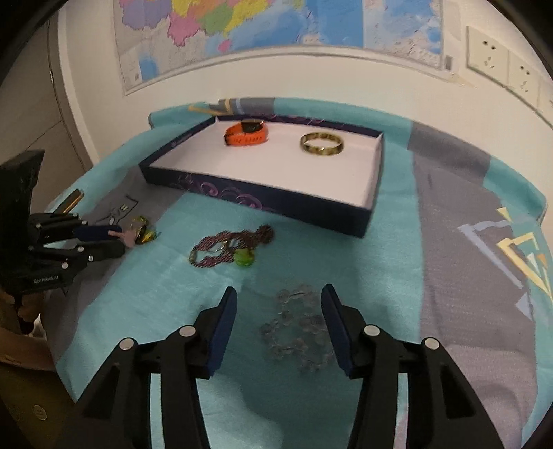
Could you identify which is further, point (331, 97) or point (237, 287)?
point (331, 97)

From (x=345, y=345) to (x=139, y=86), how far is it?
0.808m

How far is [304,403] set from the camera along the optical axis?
91 millimetres

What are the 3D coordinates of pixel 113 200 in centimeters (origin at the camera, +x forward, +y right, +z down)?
(24.1, -24.5, -5.7)

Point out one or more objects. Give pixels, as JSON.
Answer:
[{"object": "clear bead bracelet", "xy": [297, 327]}, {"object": "coloured wall map", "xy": [276, 24]}]

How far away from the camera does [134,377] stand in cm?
4.8

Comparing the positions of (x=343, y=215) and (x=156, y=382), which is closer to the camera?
(x=156, y=382)

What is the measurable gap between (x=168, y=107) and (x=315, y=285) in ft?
2.083

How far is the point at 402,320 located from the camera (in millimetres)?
115

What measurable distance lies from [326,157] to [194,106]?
38.4cm

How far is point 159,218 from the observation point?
204 mm

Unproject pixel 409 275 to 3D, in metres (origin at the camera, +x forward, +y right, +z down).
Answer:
(0.137, 0.100, 0.028)

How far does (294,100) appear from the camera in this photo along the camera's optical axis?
0.333 meters

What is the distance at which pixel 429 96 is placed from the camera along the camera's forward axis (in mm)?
220

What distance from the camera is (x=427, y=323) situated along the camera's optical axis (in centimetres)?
11.0

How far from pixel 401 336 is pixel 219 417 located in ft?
0.397

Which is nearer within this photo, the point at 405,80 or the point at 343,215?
the point at 343,215

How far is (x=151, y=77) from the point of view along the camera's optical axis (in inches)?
15.96
